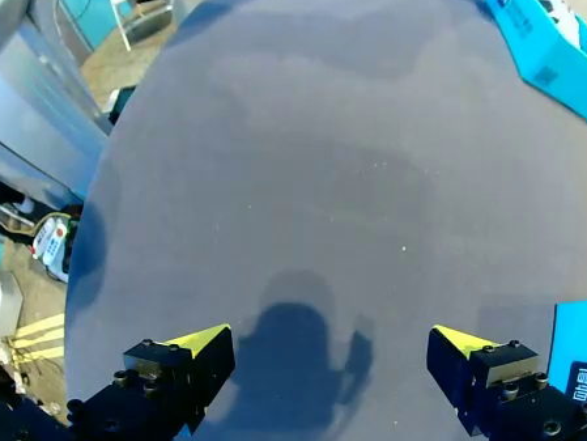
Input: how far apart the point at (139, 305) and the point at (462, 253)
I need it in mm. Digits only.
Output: 357
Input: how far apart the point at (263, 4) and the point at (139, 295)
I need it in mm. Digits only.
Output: 496
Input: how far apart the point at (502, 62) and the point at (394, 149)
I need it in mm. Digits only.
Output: 358
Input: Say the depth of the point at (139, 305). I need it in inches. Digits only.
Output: 10.1
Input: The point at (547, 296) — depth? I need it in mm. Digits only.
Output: 233
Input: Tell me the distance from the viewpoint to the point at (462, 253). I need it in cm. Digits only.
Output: 25.7
